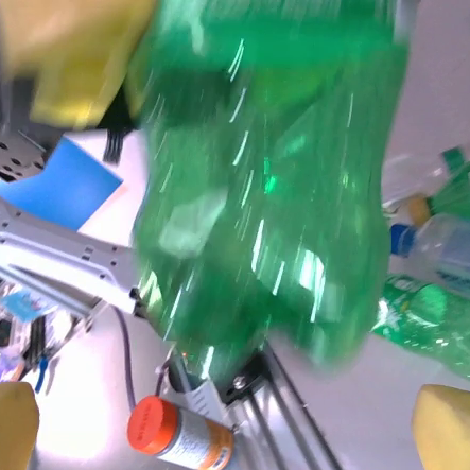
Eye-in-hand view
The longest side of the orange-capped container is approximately 0.117 meters.
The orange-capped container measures 0.050 meters across.
